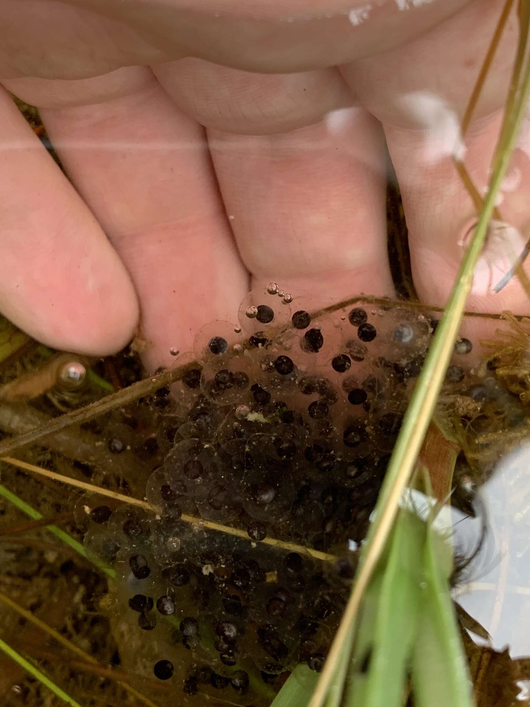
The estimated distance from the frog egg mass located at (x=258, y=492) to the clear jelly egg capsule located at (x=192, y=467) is 0.9 centimetres.
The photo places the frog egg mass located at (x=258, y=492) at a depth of 8.2 centimetres.
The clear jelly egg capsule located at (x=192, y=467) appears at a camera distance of 8.5 centimetres.
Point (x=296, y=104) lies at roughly 9.6 centimetres from the camera.
